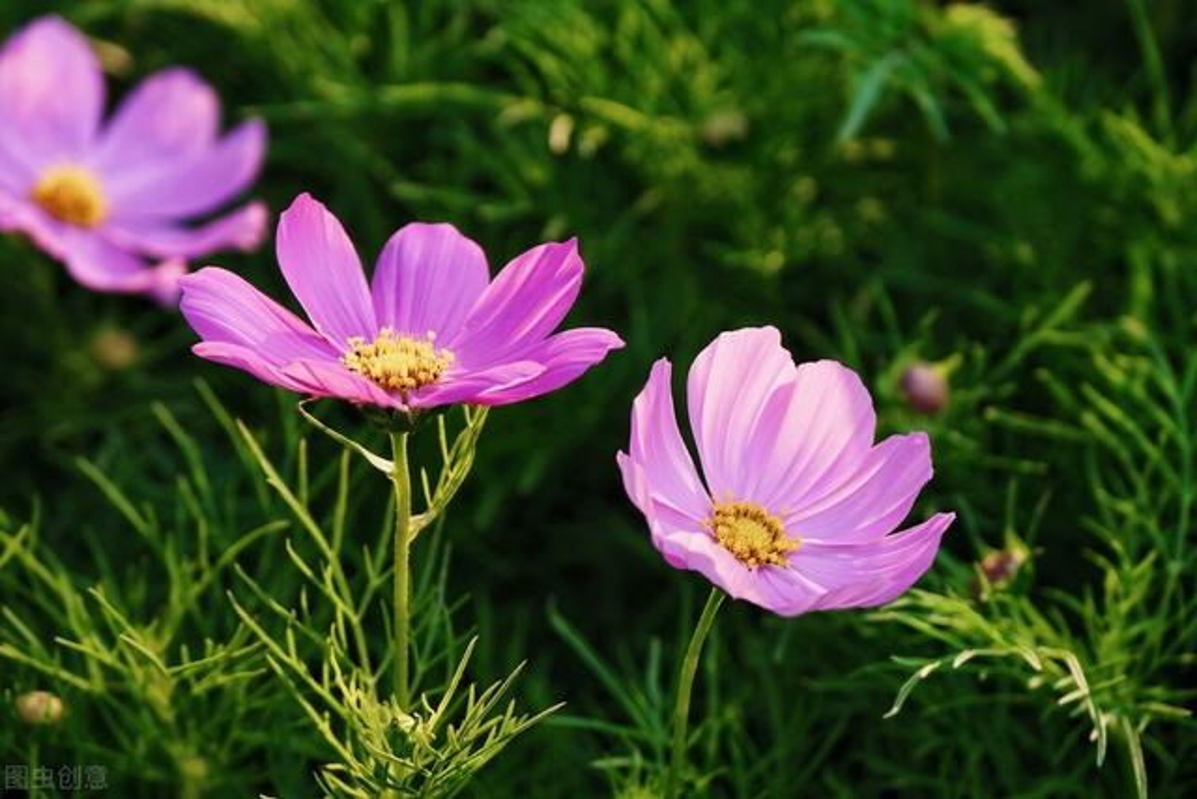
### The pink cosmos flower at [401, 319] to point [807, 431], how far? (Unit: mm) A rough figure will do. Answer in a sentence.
The direct distance between the pink cosmos flower at [401, 319] and point [807, 431] works out to 70 millimeters.

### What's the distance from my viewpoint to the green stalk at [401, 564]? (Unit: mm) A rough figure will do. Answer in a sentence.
By my estimate, the green stalk at [401, 564] is 366 millimeters from the camera.

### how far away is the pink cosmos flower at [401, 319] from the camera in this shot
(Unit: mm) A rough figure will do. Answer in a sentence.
Looking through the camera, the pink cosmos flower at [401, 319] is about 405 millimeters away.

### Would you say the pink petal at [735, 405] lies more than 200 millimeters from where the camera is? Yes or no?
Yes.

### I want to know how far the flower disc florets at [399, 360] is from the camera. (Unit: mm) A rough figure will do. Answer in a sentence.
The range from the camera to the flower disc florets at [399, 360] is 385 millimeters.

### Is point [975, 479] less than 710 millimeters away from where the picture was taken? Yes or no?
Yes.

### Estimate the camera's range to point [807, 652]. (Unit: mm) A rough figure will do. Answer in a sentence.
By my estimate, point [807, 652] is 488 millimeters from the camera.

